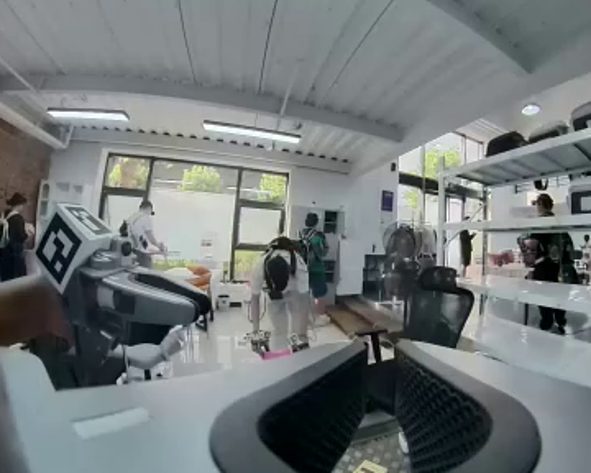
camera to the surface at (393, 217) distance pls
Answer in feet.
15.8 ft

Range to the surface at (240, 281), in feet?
15.6 ft

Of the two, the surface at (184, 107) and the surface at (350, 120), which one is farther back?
the surface at (184, 107)

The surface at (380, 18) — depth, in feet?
4.2 ft

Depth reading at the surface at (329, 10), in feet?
4.4 ft

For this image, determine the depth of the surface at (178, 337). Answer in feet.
6.2 ft

